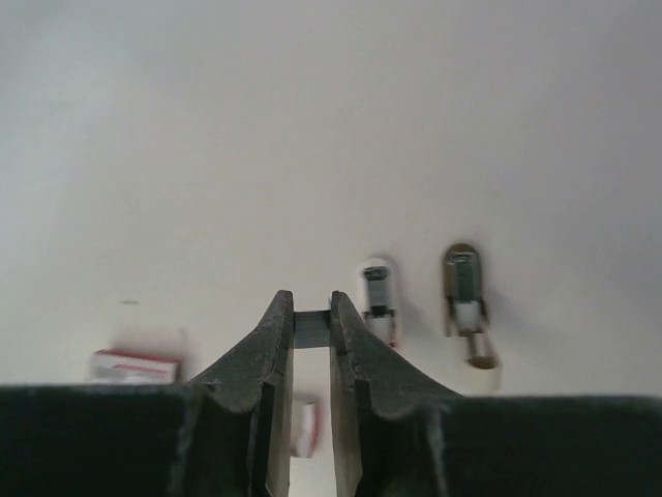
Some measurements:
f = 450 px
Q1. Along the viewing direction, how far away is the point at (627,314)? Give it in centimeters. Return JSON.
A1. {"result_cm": 30.7}

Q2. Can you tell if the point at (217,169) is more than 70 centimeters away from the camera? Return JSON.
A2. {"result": false}

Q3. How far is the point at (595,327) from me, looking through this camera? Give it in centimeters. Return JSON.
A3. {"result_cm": 30.8}

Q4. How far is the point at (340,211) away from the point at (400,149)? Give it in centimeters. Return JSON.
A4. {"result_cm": 6.7}

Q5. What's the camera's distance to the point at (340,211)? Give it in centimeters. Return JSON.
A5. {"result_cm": 34.2}

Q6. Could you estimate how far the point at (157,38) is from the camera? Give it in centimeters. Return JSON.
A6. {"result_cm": 38.7}

